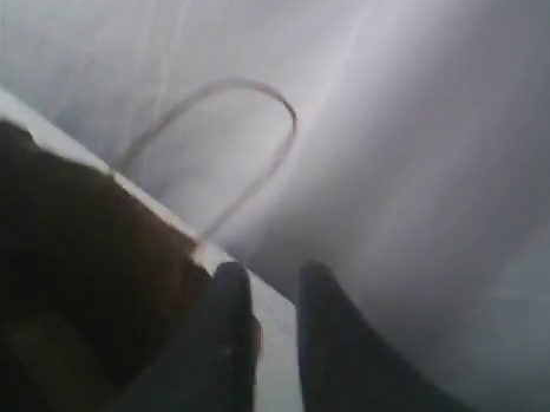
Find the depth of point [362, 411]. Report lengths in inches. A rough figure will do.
3 in
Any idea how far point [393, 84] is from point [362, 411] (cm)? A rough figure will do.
52 cm
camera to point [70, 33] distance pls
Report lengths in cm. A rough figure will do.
82 cm
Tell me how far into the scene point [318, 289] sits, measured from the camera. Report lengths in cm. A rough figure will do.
10 cm
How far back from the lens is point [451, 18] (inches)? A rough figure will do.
20 in
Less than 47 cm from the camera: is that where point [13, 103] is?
Nope
